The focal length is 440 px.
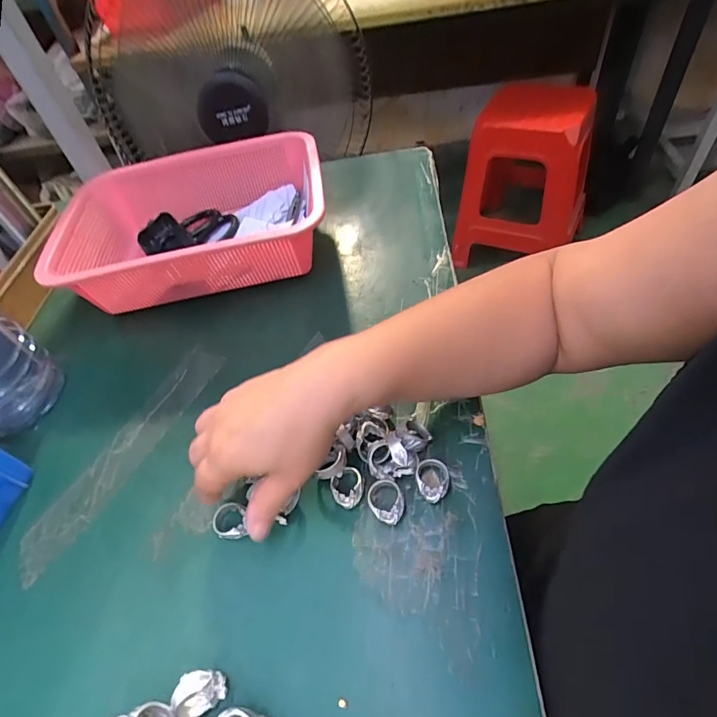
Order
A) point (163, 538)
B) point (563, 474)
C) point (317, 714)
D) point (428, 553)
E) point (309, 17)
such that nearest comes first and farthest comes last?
point (317, 714) < point (428, 553) < point (163, 538) < point (309, 17) < point (563, 474)

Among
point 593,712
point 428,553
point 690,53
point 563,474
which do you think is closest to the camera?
point 593,712

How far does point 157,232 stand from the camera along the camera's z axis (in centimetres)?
52.3

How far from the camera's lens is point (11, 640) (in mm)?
303

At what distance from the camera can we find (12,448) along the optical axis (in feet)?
1.322

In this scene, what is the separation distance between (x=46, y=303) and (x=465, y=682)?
0.571m

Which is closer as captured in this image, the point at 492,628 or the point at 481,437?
the point at 492,628

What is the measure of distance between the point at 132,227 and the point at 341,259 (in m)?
0.291

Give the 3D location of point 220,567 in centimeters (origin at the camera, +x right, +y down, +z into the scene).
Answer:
(-9.7, 14.8, 30.9)

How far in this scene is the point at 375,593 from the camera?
28.4 cm

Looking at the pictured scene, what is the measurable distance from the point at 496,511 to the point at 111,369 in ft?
1.310

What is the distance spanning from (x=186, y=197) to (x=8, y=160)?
1.532 m

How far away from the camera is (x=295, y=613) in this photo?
0.283 m

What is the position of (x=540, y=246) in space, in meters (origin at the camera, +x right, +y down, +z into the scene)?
(0.606, -0.374, 1.449)

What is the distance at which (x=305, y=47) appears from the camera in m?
0.590

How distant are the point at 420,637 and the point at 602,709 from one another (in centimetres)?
10.2

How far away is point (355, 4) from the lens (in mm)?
1176

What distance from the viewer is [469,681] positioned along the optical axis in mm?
247

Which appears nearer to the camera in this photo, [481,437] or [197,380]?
[481,437]

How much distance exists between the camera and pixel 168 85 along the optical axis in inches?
24.35

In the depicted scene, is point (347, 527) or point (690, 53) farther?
point (690, 53)

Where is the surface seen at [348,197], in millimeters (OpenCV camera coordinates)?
(-13, -222, 602)

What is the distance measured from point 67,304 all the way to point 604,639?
596mm
